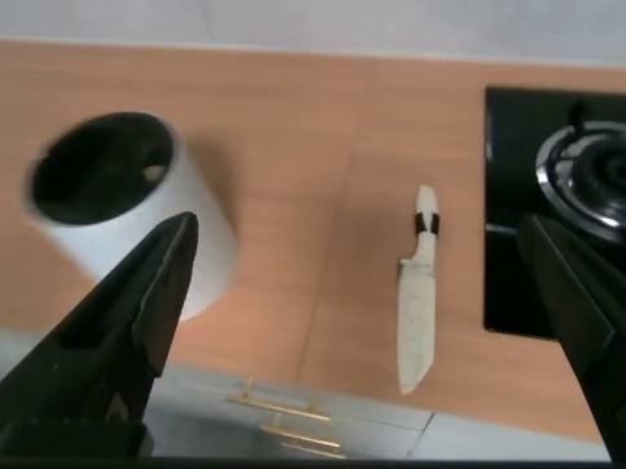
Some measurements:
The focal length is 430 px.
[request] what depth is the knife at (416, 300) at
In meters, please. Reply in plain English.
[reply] The camera is separated from the knife at (416, 300) by 0.483 m.
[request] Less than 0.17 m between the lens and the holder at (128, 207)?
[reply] Nope
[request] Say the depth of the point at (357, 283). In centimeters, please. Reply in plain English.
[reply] The point at (357, 283) has a depth from the camera of 52.0 cm.
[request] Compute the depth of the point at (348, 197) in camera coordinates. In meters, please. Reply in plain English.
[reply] From the lens, the point at (348, 197) is about 0.599 m away.
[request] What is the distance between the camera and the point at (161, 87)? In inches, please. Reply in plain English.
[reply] The z-distance from the camera to the point at (161, 87) is 31.6 in.
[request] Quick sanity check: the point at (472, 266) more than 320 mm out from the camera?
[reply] Yep
